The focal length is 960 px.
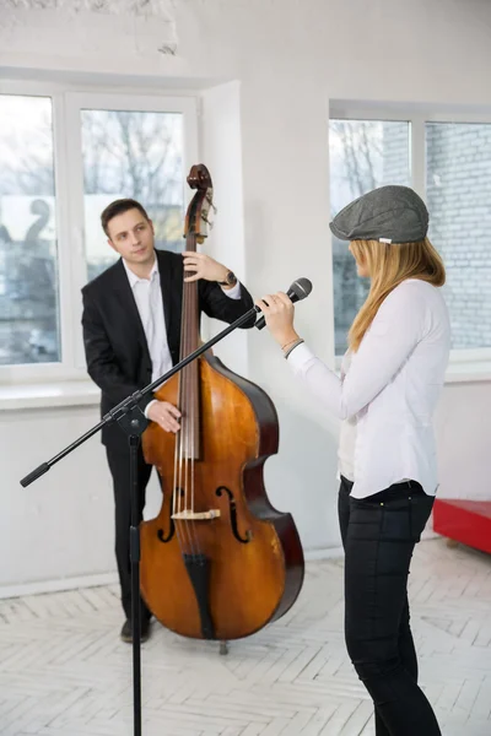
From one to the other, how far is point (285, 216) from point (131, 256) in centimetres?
112

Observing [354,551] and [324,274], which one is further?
[324,274]

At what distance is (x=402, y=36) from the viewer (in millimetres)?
4473

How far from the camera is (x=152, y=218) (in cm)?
451

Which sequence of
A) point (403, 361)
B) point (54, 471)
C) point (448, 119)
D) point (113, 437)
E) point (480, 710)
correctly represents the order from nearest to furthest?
point (403, 361), point (480, 710), point (113, 437), point (54, 471), point (448, 119)

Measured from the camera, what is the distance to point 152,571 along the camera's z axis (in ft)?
10.8

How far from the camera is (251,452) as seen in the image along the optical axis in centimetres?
307

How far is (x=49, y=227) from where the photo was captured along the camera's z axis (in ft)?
14.3

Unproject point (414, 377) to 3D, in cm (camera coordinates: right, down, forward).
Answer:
(36, 2, 206)

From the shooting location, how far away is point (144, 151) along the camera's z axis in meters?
4.46

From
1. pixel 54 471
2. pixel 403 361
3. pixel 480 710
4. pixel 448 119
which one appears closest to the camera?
pixel 403 361

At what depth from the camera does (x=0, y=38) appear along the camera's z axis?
3826 millimetres

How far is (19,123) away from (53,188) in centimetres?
32

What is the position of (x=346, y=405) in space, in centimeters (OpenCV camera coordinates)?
(22, 8, 205)

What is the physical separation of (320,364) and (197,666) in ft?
5.22

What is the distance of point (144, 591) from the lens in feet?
11.0

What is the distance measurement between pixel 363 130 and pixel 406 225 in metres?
2.95

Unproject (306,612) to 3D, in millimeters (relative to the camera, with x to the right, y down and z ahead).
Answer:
(240, 969, 3793)

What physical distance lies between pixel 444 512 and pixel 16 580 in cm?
202

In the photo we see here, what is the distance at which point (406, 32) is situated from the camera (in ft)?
14.7

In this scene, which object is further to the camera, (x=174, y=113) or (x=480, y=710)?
(x=174, y=113)

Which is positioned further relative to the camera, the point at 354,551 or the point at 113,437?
the point at 113,437

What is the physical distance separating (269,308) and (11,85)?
2550 mm
